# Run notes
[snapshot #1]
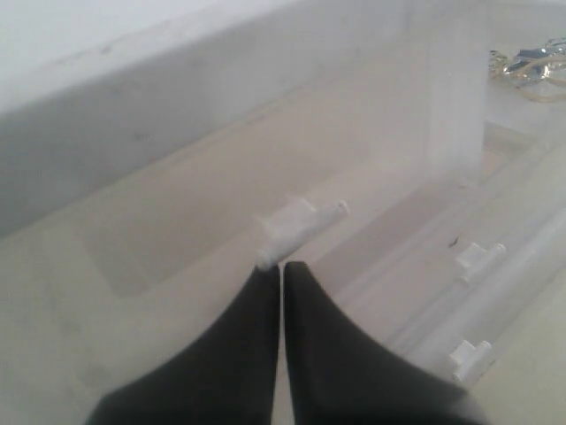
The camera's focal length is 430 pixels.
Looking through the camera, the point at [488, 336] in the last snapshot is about 0.284m away.
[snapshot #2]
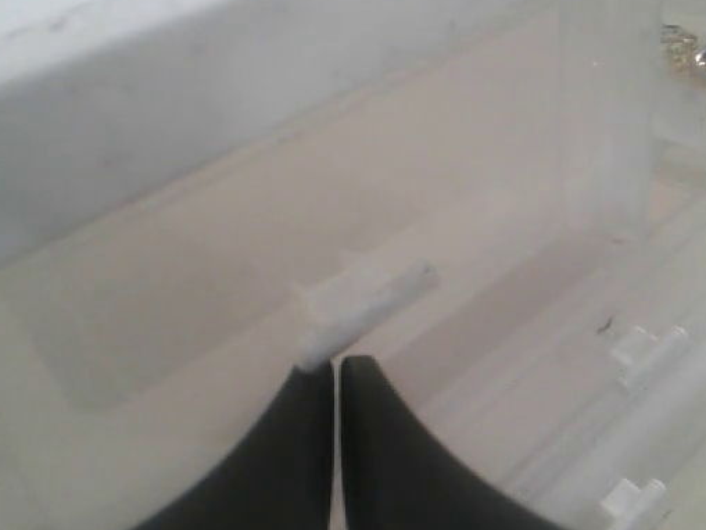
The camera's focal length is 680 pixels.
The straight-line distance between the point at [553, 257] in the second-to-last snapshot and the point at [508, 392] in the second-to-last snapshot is 0.121m.
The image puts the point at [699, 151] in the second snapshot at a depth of 0.473m.
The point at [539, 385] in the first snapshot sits 0.261m from the camera.
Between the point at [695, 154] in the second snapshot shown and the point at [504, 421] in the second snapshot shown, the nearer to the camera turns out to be the point at [504, 421] in the second snapshot shown.
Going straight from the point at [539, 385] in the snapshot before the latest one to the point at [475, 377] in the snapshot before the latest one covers 0.036m.
